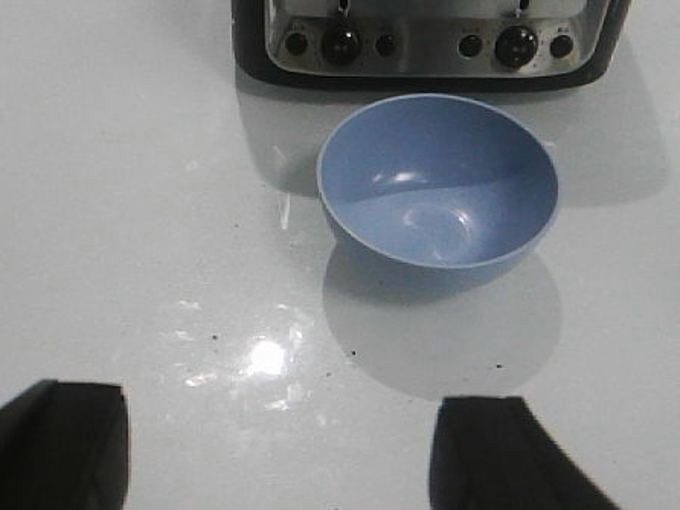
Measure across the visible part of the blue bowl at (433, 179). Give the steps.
Physical size ≈ 13.3 cm
Edge pixels: (319, 182), (557, 182)
Size in the image = 557 - 319 = 238 px
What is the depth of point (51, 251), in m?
0.46
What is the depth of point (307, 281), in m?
0.45
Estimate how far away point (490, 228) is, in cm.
45.4
